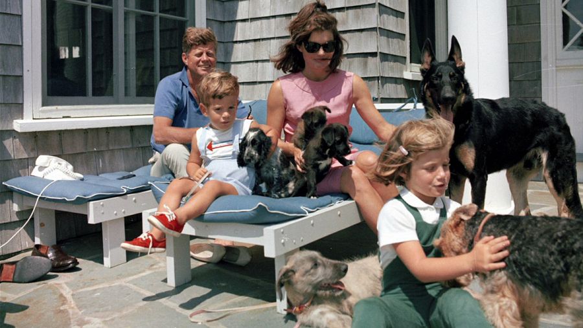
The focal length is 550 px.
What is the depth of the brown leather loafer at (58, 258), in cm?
400.4
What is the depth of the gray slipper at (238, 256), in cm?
398.6
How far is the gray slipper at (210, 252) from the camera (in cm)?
402.3
